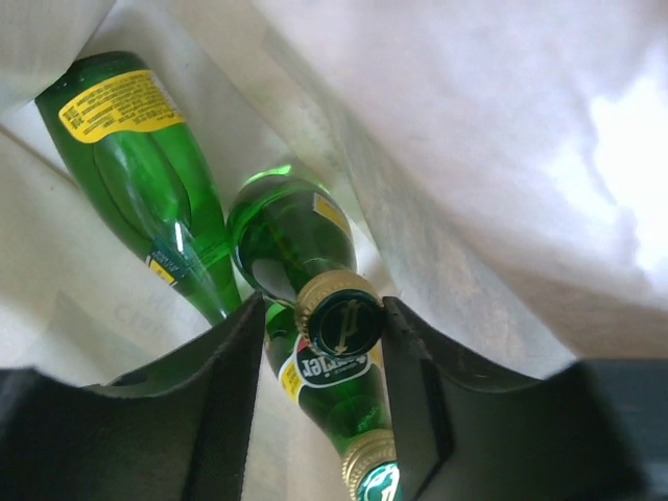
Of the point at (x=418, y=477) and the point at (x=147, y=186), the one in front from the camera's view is the point at (x=418, y=477).
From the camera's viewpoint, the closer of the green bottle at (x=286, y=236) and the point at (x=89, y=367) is the green bottle at (x=286, y=236).
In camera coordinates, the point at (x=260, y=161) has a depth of 281 millimeters.
